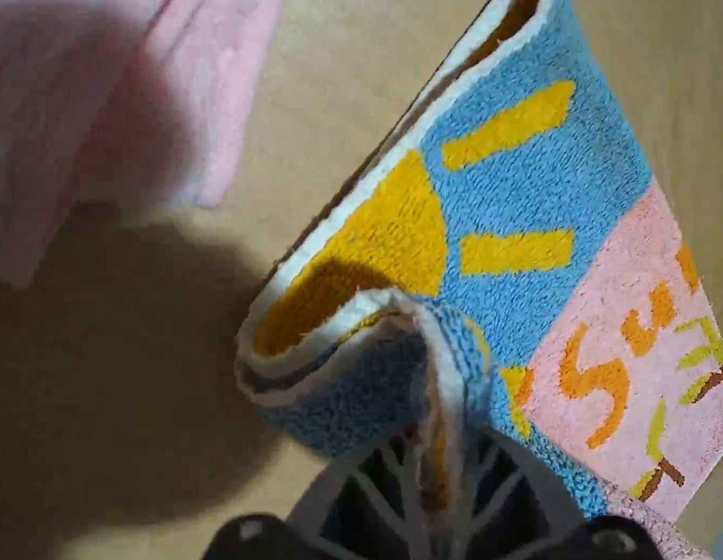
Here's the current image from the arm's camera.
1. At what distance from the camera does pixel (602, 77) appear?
18.6 centimeters from the camera.
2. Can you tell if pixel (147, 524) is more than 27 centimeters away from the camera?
No.
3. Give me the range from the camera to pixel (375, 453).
Depth: 10.6 centimeters.
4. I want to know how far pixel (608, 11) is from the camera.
Close to 19.3 centimeters.
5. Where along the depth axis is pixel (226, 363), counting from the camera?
Pixel (226, 363) sits about 14.8 centimeters away.
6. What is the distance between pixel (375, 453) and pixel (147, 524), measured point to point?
The distance is about 8.3 centimeters.
